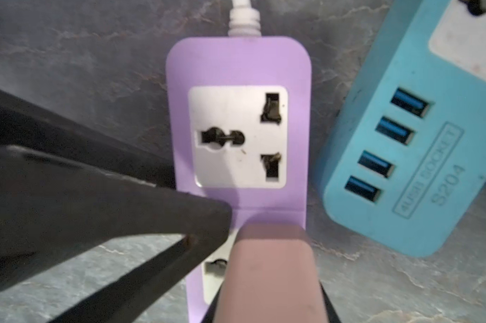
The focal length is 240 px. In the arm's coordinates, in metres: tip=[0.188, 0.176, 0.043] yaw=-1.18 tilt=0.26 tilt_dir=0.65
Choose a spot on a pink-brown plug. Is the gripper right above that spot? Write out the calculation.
Pink-brown plug: pixel (270, 302)
Going straight down, the gripper lands at: (269, 245)
Error right in the image ≈ 0.004 m
Error up in the image ≈ 0.026 m, after correcting for the viewing angle (in raw pixels, the point is below the landing spot)
Image right, in the arm's axes = (cos(yaw), sin(yaw)) = (cos(-1.18), sin(-1.18)) = (0.381, -0.925)
Image up, in the arm's axes = (-sin(yaw), cos(yaw)) = (0.925, 0.381)
Move = error right * image right + error up * image up = 0.004 * (0.381, -0.925) + 0.026 * (0.925, 0.381) = (0.026, 0.006) m
New position = tip + move = (0.188, 0.176) + (0.026, 0.006) = (0.214, 0.182) m
Length of the move = sqrt(0.026^2 + 0.006^2) = 0.027 m
Lined up (within 0.02 m)? 0.027 >= 0.02, so no
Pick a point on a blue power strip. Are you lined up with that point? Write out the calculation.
Blue power strip: pixel (421, 159)
Going straight down, the gripper lands at: (269, 245)
Error right in the image ≈ 0.054 m
Error up in the image ≈ 0.051 m
Image right, in the arm's axes = (cos(yaw), sin(yaw)) = (cos(-1.18), sin(-1.18)) = (0.381, -0.925)
Image up, in the arm's axes = (-sin(yaw), cos(yaw)) = (0.925, 0.381)
Move = error right * image right + error up * image up = 0.054 * (0.381, -0.925) + 0.051 * (0.925, 0.381) = (0.068, -0.031) m
New position = tip + move = (0.188, 0.176) + (0.068, -0.031) = (0.256, 0.145) m
Length of the move = sqrt(0.068^2 + (-0.031)^2) = 0.075 m
Lined up (within 0.02 m)? 0.075 >= 0.02, so no
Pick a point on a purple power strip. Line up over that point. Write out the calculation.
Purple power strip: pixel (238, 61)
Going straight down, the gripper lands at: (269, 245)
Error right in the image ≈ -0.008 m
Error up in the image ≈ 0.082 m
Image right, in the arm's axes = (cos(yaw), sin(yaw)) = (cos(-1.18), sin(-1.18)) = (0.381, -0.925)
Image up, in the arm's axes = (-sin(yaw), cos(yaw)) = (0.925, 0.381)
Move = error right * image right + error up * image up = -0.008 * (0.381, -0.925) + 0.082 * (0.925, 0.381) = (0.073, 0.039) m
New position = tip + move = (0.188, 0.176) + (0.073, 0.039) = (0.261, 0.215) m
Length of the move = sqrt(0.073^2 + 0.039^2) = 0.083 m
Lined up before moving (within 0.02 m)? 0.083 >= 0.02, so no
